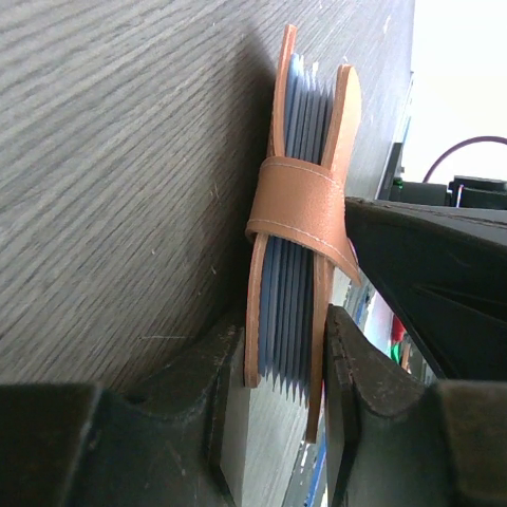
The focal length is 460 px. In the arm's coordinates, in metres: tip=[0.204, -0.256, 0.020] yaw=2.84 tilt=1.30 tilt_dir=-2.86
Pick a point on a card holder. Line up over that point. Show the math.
Card holder: at (296, 219)
Spot straight below the gripper: (283, 310)
Gap right in the image ≈ -0.016 m, ignoring height (the point only appears right of the landing spot because of the viewpoint)
Gap up in the image ≈ 0.035 m
Image right, in the arm's axes = (cos(yaw), sin(yaw)) = (cos(2.84), sin(2.84)) = (-0.955, 0.297)
Image up, in the arm's axes = (-sin(yaw), cos(yaw)) = (-0.297, -0.955)
Move = gap right · image right + gap up · image up = -0.016 · (-0.955, 0.297) + 0.035 · (-0.297, -0.955) = (0.005, -0.038) m
Goal = tip + move = (0.204, -0.256) + (0.005, -0.038) = (0.209, -0.294) m
Distance to move = √(0.005² + (-0.038)²) = 0.038 m
Lined up before the move (within 0.02 m)? 0.038 ≥ 0.02, so no
